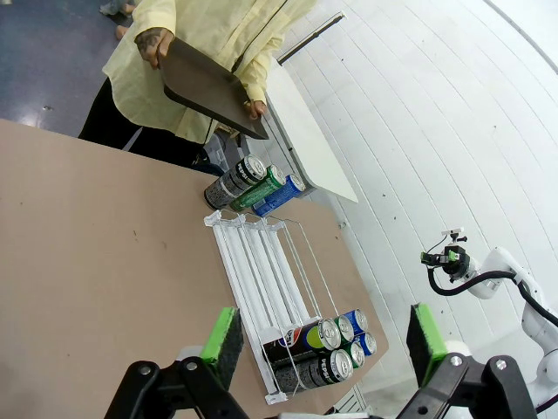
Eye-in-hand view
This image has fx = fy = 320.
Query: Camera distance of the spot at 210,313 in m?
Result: I'd estimate 0.51 m.
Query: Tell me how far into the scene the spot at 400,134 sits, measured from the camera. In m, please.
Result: Roughly 2.03 m from the viewpoint.
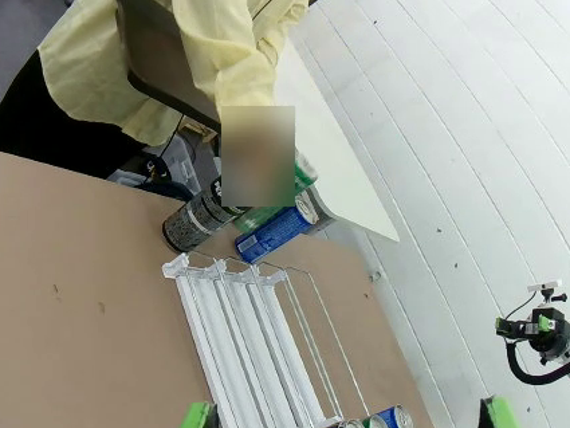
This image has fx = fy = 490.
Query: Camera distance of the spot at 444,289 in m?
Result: I'd estimate 1.97 m.
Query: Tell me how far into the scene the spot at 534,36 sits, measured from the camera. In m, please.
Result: Roughly 2.02 m from the viewpoint.
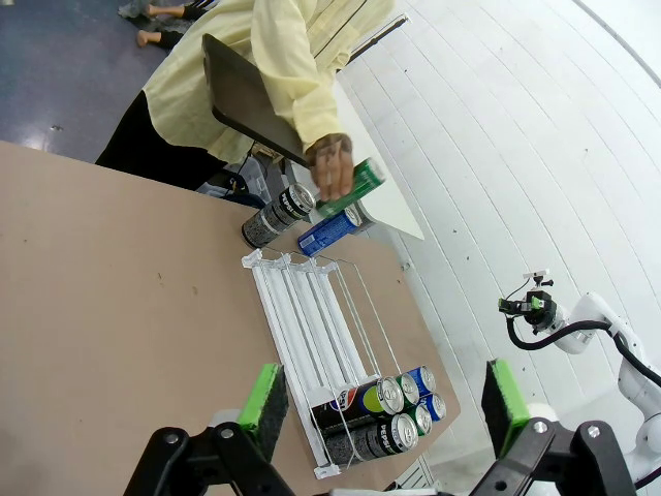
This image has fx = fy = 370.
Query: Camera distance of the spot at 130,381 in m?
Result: I'd estimate 0.36 m.
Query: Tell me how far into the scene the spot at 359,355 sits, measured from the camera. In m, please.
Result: Roughly 0.76 m from the viewpoint.
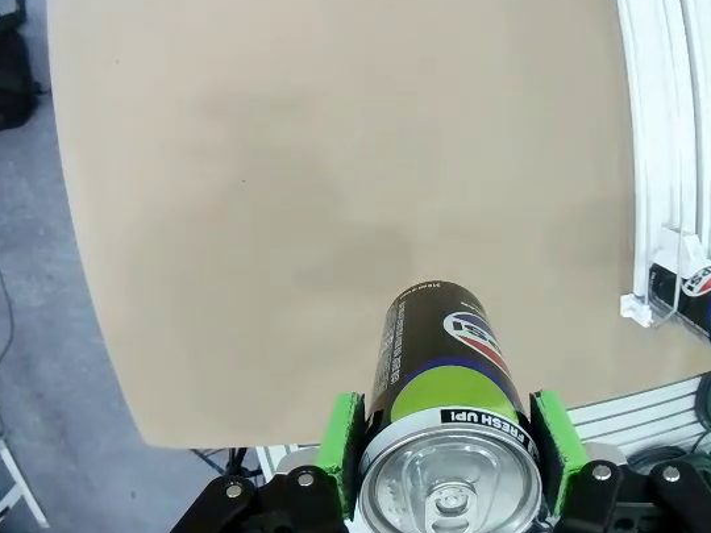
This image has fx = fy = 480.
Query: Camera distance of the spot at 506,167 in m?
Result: I'd estimate 0.36 m.
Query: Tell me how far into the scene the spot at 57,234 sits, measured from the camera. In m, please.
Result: Roughly 1.31 m from the viewpoint.
